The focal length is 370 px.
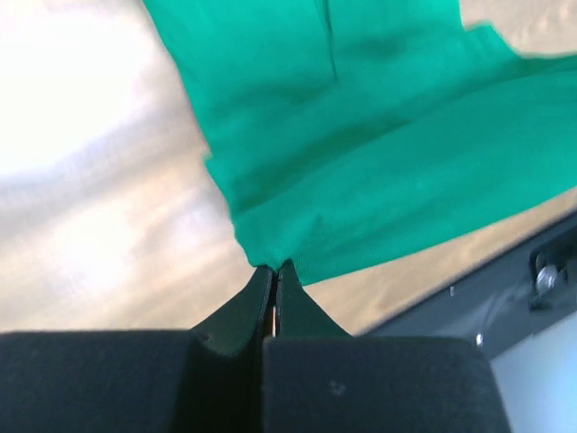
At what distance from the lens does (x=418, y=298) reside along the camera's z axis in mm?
362

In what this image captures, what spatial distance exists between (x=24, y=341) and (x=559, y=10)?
41.3 cm

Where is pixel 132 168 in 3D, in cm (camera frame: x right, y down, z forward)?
(-10.5, -3.2, 25.0)

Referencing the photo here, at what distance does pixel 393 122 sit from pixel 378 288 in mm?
153

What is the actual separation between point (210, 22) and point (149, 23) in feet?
0.120

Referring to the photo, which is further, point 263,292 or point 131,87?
point 131,87

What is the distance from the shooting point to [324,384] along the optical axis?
0.030 metres

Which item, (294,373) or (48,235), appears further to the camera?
(48,235)

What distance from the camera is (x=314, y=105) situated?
0.870 feet

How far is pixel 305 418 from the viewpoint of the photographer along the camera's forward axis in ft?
0.093

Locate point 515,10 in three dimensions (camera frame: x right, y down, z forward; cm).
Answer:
(18.3, -16.6, 29.5)

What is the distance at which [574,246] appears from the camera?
39.3cm

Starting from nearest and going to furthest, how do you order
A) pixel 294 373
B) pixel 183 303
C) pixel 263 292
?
pixel 294 373, pixel 263 292, pixel 183 303

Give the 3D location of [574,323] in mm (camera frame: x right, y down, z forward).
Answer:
(350, 130, 444)

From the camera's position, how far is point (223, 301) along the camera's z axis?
30.2cm

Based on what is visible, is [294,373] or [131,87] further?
[131,87]

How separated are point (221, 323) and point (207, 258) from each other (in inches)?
8.25

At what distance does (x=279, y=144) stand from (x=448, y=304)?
0.244 meters

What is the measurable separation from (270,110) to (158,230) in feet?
0.384

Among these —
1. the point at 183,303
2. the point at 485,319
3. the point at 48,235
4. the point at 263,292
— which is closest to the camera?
the point at 263,292

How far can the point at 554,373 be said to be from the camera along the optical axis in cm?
46.3

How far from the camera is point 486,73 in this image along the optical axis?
28.7cm

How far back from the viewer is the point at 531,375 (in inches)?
17.75
